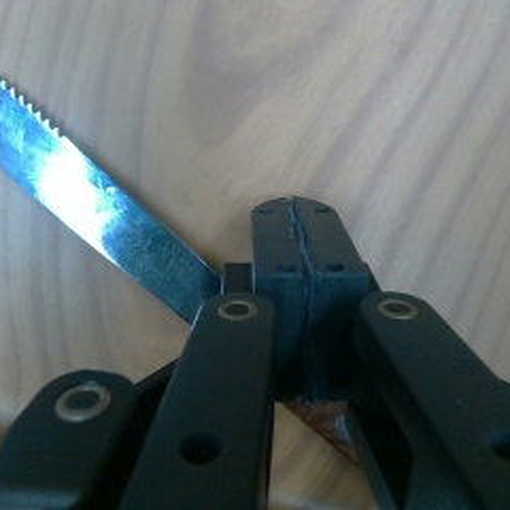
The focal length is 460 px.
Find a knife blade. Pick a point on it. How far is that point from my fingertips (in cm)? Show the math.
Where the fingertips would meet: at (298, 263), depth ≈ 11.2 cm
Knife blade: at (7, 128), depth ≈ 10.4 cm
Forward = object depth - fingertip depth = 10.4 - 11.2 = -0.8 cm
Right of the fingertips ≈ -6.6 cm
Down from the fingertips ≈ -3.1 cm
Total distance = sqrt(forward^2 + right^2 + down^2) = sqrt((-0.8)^2 + (-6.6)^2 + (-3.1)^2) = 7.3 cm
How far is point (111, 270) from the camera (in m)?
0.110
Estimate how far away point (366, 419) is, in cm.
7.5
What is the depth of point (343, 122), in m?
0.105
